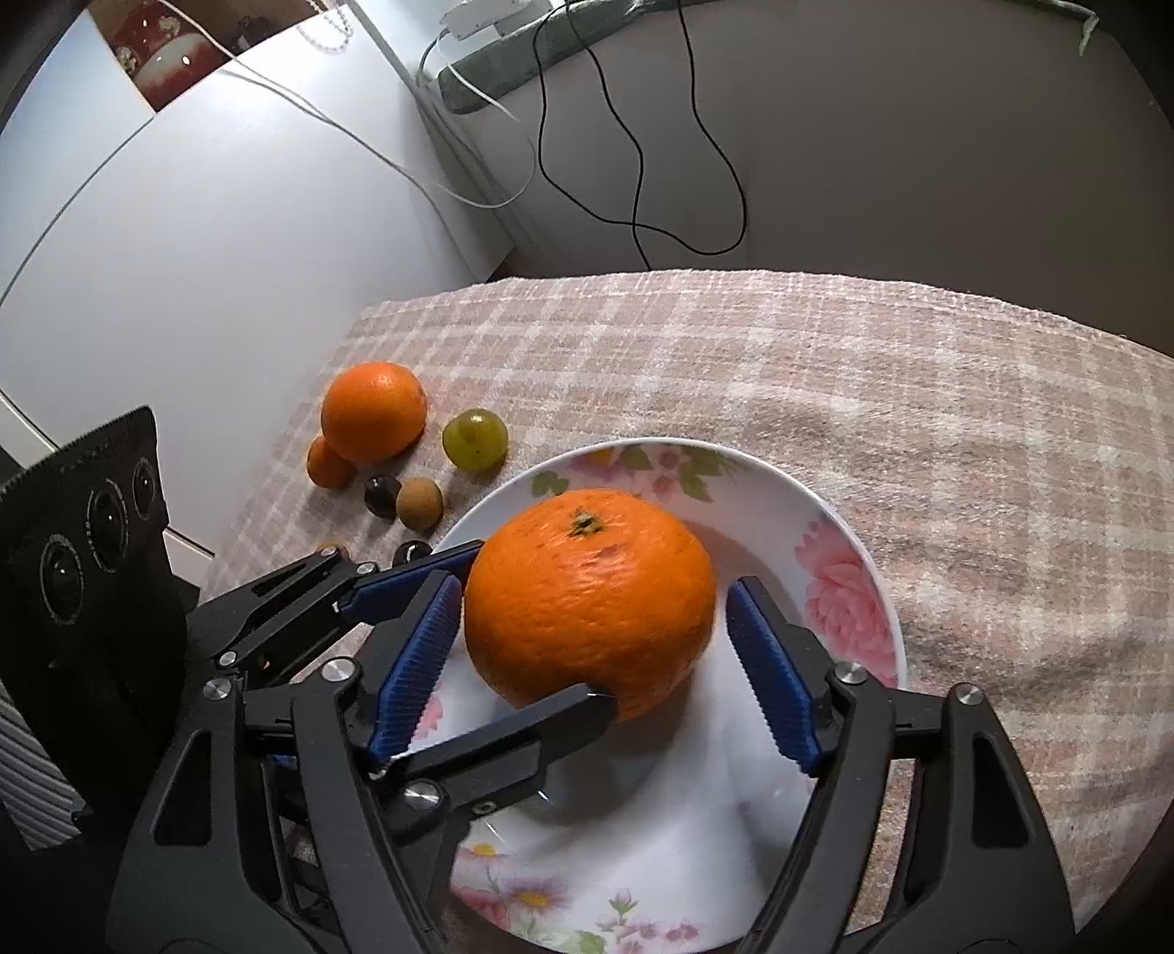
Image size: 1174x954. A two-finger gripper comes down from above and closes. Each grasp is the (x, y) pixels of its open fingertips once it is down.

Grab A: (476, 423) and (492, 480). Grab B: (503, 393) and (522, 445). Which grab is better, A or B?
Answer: A

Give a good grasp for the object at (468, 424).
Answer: [[452, 492], [515, 406]]

